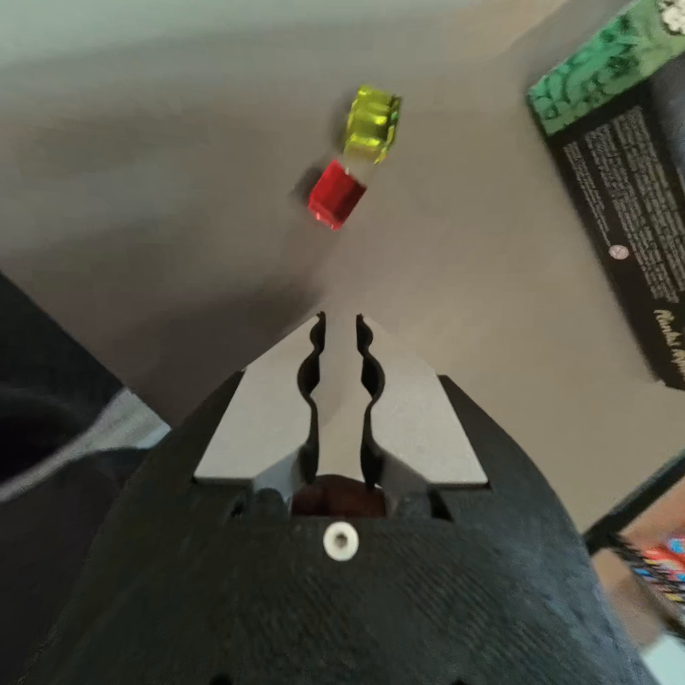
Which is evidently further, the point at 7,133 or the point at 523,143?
the point at 523,143

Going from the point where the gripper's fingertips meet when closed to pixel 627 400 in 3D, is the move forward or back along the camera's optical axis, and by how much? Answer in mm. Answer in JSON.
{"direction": "forward", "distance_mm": 96}

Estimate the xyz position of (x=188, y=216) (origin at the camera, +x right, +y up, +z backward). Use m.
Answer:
(-0.092, 0.076, -0.172)

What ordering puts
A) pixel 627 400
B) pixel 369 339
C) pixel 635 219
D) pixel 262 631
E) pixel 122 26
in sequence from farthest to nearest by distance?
pixel 627 400 → pixel 635 219 → pixel 122 26 → pixel 369 339 → pixel 262 631

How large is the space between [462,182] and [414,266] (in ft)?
0.21

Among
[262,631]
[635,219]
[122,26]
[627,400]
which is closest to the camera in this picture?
[262,631]

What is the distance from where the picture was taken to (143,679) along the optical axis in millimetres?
37

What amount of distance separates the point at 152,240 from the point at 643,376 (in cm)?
39.0

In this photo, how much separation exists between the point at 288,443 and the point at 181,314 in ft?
0.48

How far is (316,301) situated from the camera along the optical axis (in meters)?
0.19

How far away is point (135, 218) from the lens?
6.60 inches

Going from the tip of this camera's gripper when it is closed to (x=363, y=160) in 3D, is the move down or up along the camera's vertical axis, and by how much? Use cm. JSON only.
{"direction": "up", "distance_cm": 10.1}

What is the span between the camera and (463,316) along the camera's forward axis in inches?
8.34

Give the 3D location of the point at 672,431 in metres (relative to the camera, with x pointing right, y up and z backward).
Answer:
(0.302, -0.081, -0.263)

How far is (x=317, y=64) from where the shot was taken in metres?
0.17

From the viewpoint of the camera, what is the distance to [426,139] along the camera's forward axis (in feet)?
0.61

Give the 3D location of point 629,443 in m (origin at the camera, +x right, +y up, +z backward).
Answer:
(0.257, -0.090, -0.257)

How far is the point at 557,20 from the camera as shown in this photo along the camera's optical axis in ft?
0.61

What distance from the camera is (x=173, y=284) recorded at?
0.581ft

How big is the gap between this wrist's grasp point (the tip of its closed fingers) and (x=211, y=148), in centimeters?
12.6

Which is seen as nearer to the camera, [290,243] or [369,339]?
[369,339]

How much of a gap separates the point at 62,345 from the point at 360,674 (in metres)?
0.23

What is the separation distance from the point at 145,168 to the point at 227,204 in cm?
4.7

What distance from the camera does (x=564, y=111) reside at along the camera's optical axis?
6.95 inches

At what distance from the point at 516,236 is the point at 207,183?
0.687 ft

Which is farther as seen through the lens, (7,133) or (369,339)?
(7,133)

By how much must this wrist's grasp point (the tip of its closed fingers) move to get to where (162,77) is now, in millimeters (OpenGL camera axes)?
(-99, 131, -5)
